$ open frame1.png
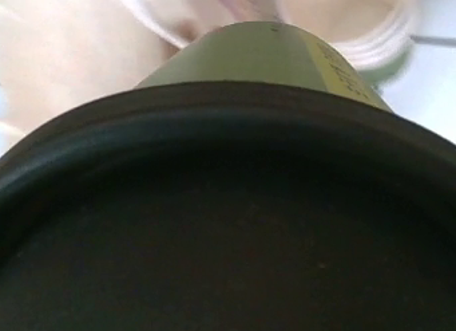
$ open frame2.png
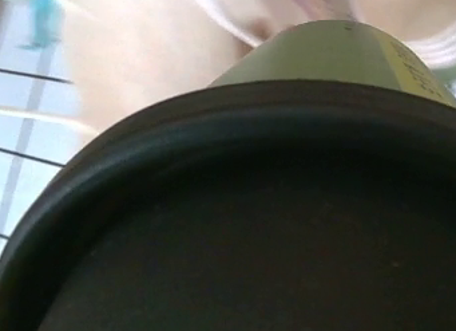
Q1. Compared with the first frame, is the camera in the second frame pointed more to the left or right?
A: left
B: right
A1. A: left

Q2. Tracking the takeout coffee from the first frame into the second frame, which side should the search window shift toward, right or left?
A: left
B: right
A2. B: right

